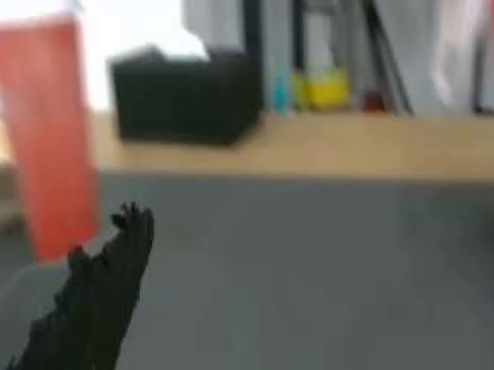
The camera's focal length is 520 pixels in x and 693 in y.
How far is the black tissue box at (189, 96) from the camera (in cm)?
78.7
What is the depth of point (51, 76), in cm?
42.5
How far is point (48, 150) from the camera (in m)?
0.441
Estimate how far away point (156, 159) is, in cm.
73.3
